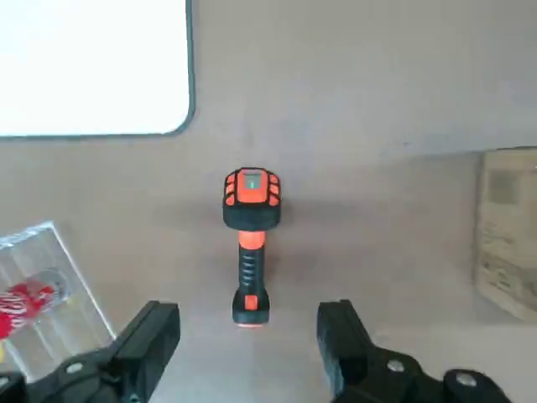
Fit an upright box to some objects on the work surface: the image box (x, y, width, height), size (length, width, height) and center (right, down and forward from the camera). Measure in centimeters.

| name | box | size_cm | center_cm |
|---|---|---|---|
| orange black barcode scanner | [222, 168, 59, 159] | [19.3, 6.6, 9.2] | [-1.6, 5.5, 41.6] |

